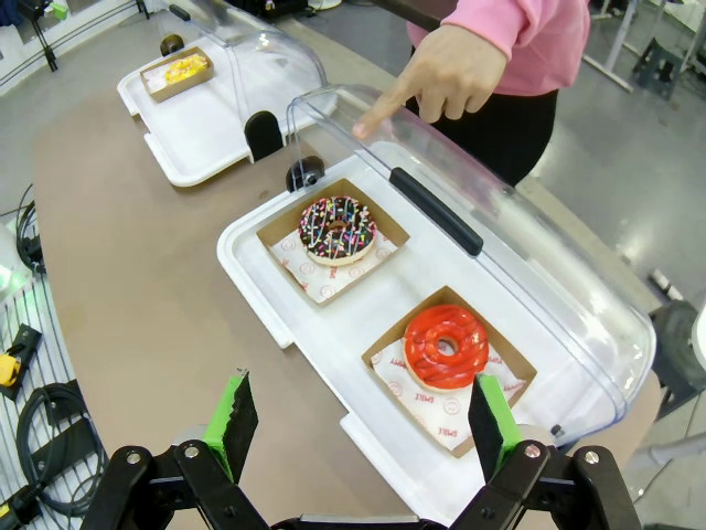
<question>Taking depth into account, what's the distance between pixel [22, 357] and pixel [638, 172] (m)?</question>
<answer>2.678</answer>
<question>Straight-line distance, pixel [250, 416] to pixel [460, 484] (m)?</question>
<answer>0.317</answer>
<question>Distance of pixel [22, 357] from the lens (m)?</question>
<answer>0.558</answer>
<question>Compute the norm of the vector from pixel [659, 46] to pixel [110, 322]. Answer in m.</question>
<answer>3.611</answer>
